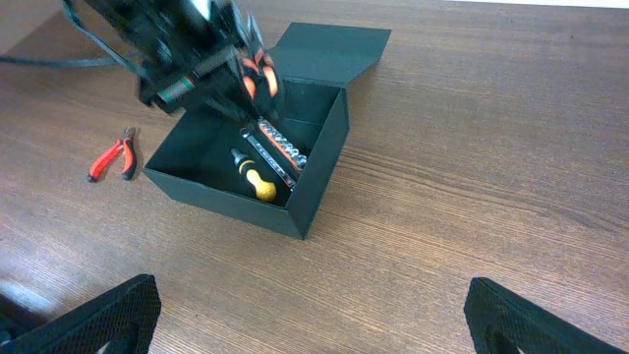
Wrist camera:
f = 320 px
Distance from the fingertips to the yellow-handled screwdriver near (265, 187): 30.8 cm.
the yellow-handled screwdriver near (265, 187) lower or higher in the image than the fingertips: Higher.
